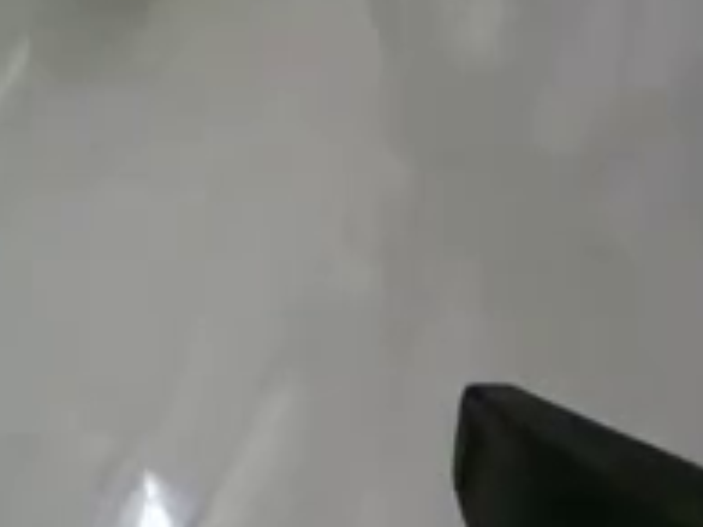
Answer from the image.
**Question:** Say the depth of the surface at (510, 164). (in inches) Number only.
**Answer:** 16

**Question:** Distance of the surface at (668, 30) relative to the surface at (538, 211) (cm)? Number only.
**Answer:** 9

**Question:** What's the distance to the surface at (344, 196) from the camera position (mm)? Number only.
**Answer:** 390

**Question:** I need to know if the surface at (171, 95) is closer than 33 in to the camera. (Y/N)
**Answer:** Y.

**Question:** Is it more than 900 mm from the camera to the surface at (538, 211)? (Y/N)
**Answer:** N.

